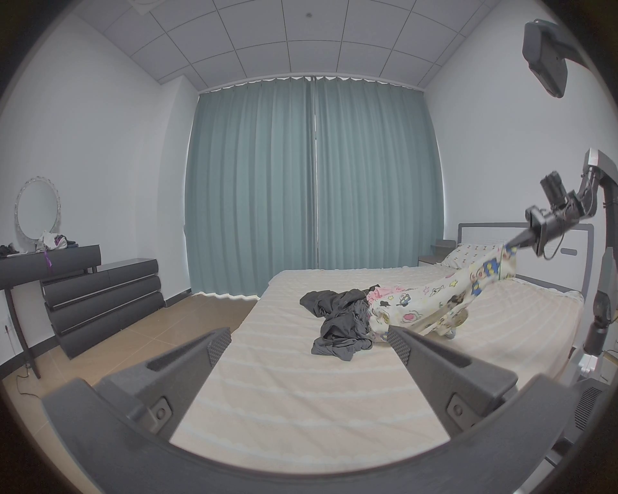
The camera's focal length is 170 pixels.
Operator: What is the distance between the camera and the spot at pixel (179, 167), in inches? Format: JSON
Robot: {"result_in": 63.9}
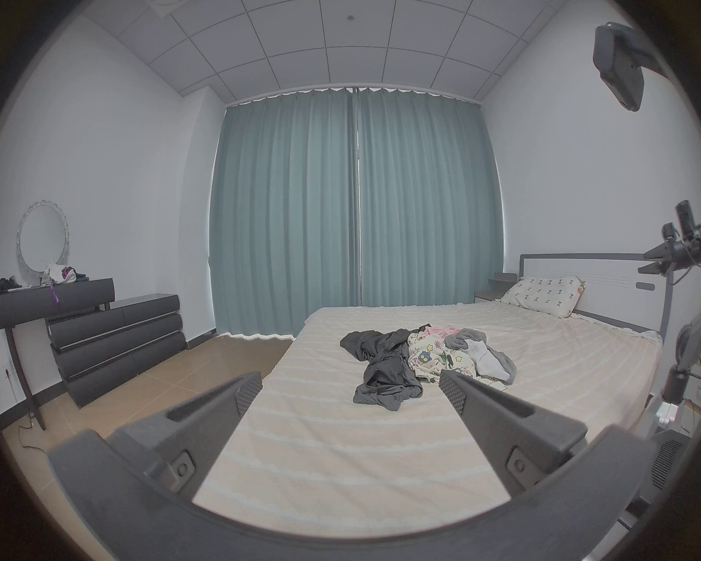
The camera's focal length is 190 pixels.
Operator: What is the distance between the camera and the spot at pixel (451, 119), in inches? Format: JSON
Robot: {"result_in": 64.2}
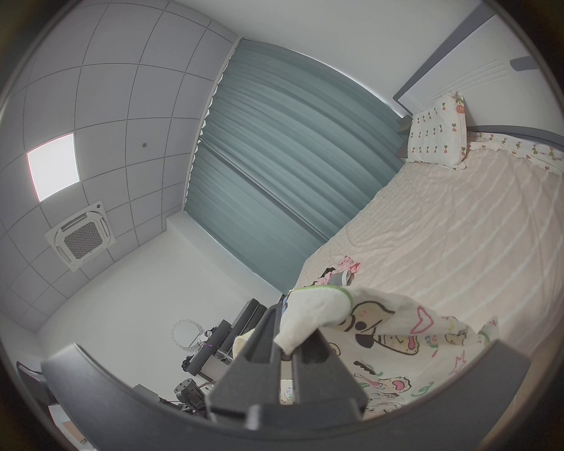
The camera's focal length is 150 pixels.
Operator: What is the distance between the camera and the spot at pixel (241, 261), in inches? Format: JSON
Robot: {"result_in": 117.6}
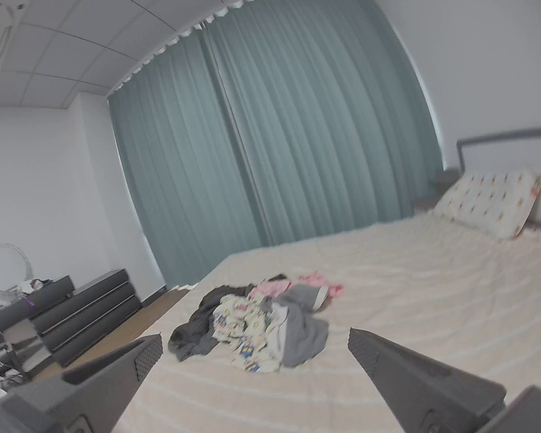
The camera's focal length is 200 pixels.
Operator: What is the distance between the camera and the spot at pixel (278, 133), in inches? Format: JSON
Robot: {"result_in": 65.7}
